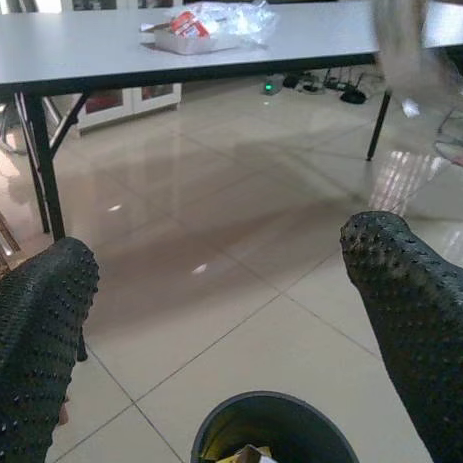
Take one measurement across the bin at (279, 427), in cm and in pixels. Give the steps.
Physical span ≈ 22.1 cm
Endpoints: (199, 427), (337, 427)
Span in pixels = 337 − 199 = 138 px
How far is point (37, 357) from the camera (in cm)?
6.8
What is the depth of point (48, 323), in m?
0.072
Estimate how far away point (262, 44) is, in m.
0.831
